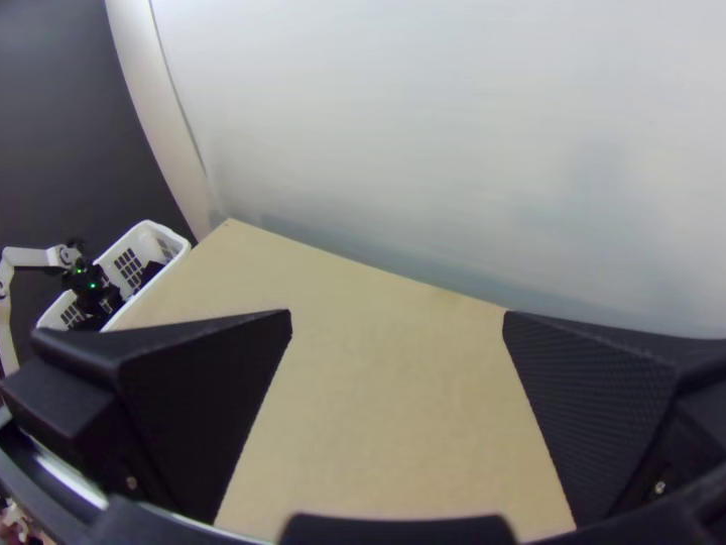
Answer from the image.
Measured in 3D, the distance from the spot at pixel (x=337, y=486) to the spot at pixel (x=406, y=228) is 19.1 inches.
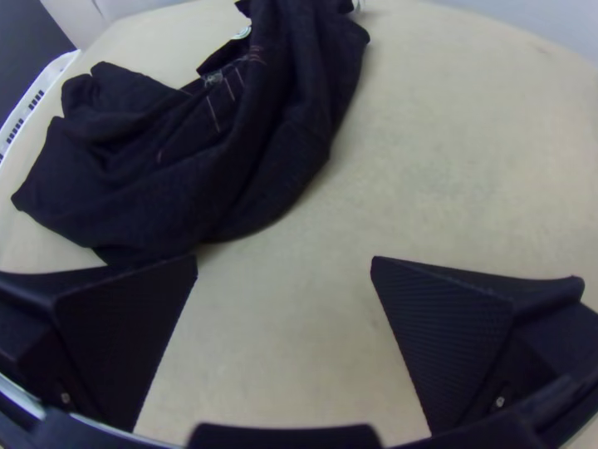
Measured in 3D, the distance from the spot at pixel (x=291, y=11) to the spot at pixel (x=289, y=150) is 5.3 inches.
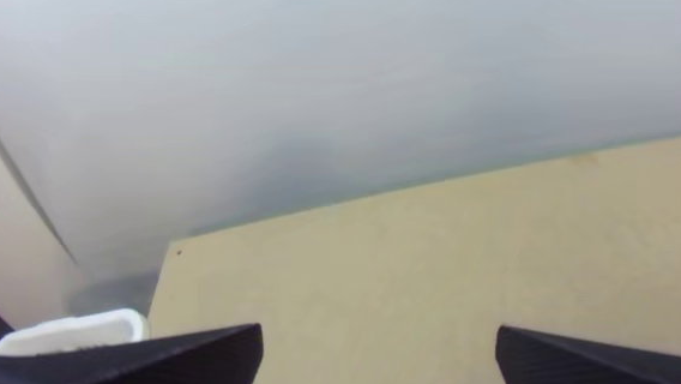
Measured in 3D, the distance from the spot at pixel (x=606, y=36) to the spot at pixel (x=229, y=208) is 26.8 inches.
